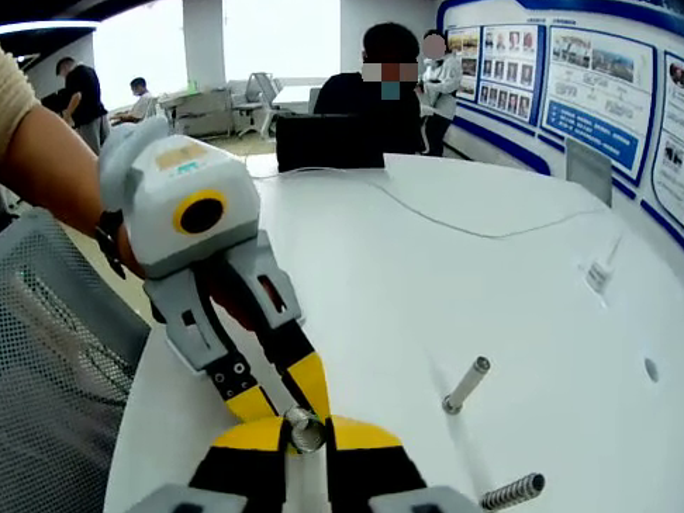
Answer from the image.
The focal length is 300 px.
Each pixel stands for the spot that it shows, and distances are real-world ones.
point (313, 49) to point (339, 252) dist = 452.6 centimetres
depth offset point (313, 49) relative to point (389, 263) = 329.9 centimetres
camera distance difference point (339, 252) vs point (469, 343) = 10.5 centimetres
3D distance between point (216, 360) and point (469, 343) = 21.7 centimetres
